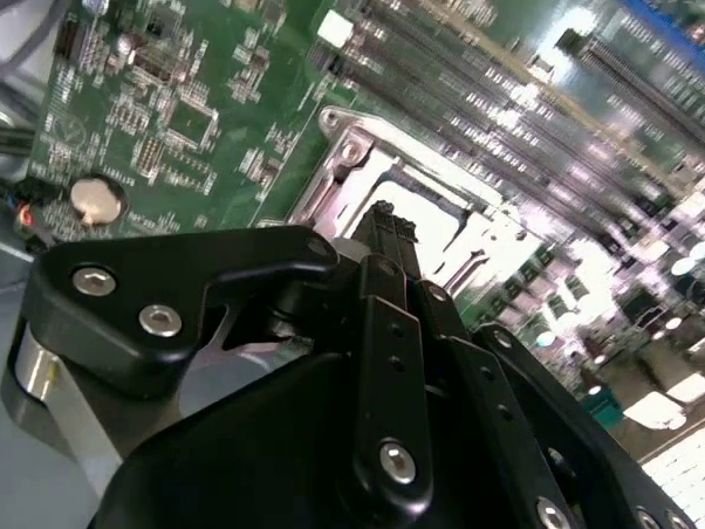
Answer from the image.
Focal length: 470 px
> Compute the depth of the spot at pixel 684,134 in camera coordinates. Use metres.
0.17
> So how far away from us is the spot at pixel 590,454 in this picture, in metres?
0.09
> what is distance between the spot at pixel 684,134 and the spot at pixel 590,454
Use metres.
0.14
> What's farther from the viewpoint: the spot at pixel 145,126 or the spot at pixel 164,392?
spot at pixel 145,126
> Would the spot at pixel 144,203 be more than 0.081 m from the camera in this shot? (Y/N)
Y
